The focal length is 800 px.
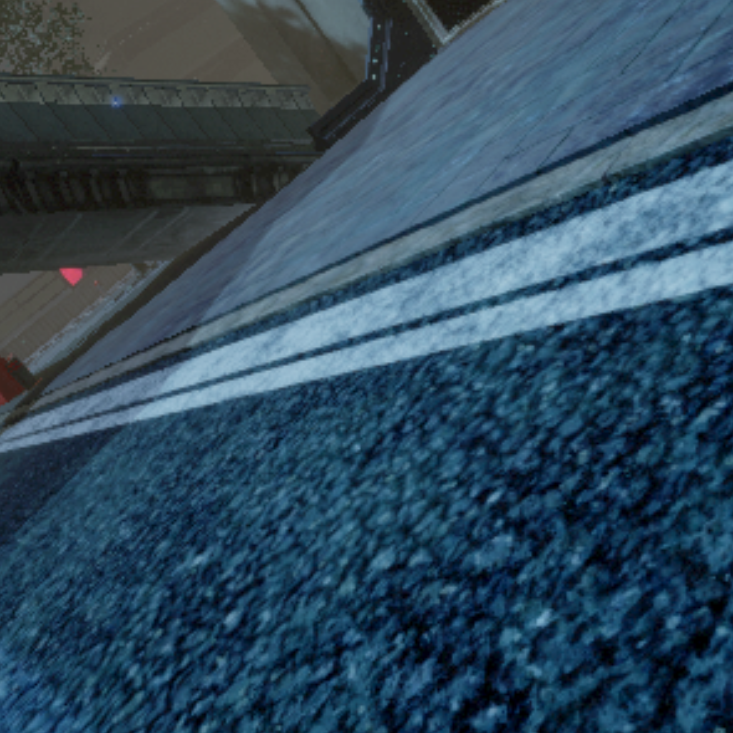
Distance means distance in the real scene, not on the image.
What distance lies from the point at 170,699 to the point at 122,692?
0.79 ft

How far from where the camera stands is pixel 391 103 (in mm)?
11299

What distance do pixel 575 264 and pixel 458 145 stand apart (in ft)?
8.96

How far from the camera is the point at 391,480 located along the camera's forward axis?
192 cm

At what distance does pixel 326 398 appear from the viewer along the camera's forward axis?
2717 mm

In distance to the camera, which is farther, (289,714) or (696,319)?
(696,319)

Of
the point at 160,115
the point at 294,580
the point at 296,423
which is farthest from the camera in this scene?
the point at 160,115

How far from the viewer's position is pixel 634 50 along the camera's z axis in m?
3.78

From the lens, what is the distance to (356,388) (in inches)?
103

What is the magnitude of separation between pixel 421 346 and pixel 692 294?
3.13ft

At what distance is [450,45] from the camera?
42.2 feet

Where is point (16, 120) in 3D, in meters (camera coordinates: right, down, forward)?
(-4.56, -3.18, 9.89)

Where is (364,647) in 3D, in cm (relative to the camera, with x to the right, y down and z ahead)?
(-1, 51, 145)

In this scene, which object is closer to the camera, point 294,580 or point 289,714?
point 289,714

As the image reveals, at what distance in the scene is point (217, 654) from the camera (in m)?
1.76

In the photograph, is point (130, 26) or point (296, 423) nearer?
point (296, 423)

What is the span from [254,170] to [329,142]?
1284 millimetres

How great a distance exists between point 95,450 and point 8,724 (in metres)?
2.65

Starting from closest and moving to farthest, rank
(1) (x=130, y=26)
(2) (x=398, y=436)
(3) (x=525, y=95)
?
(2) (x=398, y=436) → (3) (x=525, y=95) → (1) (x=130, y=26)

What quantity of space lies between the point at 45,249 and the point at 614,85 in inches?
445

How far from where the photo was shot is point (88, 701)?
1975 millimetres

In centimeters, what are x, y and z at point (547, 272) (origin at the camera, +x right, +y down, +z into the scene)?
(52, -28, 237)

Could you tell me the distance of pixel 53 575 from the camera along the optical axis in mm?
3107
